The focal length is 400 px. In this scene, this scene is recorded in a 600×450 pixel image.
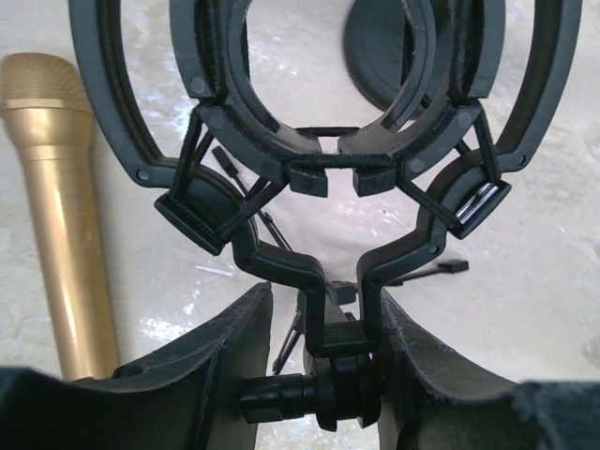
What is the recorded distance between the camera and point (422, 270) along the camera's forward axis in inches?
11.57

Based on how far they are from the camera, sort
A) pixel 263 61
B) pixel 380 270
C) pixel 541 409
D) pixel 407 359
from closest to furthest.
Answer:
pixel 541 409 < pixel 407 359 < pixel 380 270 < pixel 263 61

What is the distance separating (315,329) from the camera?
0.371 feet

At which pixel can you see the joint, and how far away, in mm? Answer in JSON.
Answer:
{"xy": [345, 380], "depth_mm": 107}

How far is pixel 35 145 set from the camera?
25.2cm

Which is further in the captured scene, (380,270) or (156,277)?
(156,277)

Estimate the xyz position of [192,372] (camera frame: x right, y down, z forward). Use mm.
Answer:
(-19, 26, 73)

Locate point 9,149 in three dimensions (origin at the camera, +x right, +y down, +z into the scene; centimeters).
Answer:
(-19.3, -5.1, 29.0)

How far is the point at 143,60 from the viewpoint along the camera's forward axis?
0.289 m

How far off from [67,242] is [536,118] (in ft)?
0.863

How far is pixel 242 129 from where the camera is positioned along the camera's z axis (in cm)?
9.5

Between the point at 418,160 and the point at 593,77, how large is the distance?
0.301 m

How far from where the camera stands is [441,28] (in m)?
0.089

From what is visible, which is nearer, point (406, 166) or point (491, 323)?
point (406, 166)

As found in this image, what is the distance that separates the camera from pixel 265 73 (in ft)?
0.952

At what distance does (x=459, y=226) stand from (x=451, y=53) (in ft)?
0.135

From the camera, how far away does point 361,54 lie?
275 millimetres

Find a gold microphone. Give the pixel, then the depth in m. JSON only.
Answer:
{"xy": [62, 216], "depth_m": 0.259}

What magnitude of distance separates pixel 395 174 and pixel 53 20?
0.970 ft
